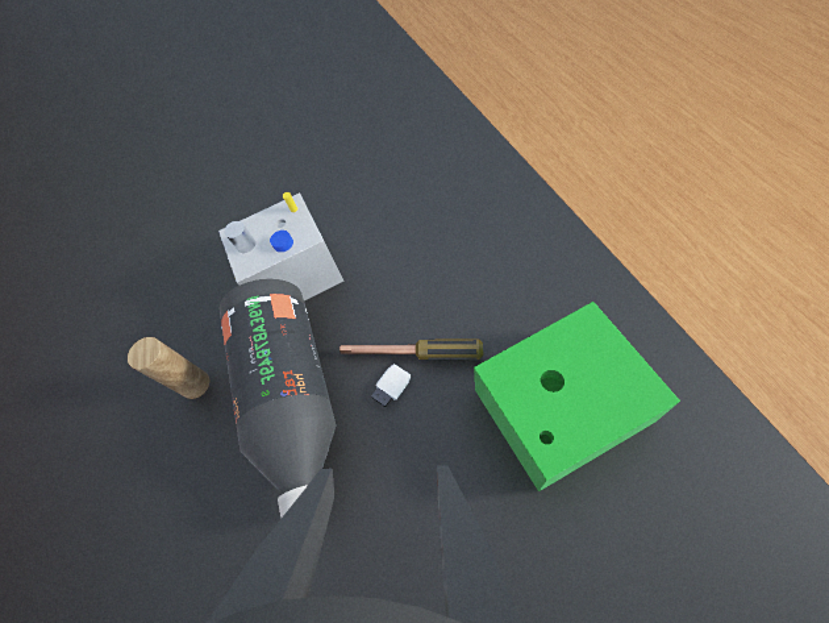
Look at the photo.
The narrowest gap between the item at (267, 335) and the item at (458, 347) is 2 cm.
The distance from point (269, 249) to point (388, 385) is 15 cm.
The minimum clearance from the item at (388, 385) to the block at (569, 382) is 5 cm.
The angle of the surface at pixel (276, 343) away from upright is 65°.
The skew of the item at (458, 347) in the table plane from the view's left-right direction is 3°.
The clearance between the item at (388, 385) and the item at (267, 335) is 3 cm.
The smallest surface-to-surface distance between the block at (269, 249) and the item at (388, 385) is 10 cm.
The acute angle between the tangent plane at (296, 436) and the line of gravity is 50°.
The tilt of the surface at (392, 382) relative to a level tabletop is 1°.
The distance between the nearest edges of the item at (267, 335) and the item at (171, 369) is 3 cm.
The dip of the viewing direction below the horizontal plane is 61°.
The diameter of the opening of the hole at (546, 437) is 1 cm.
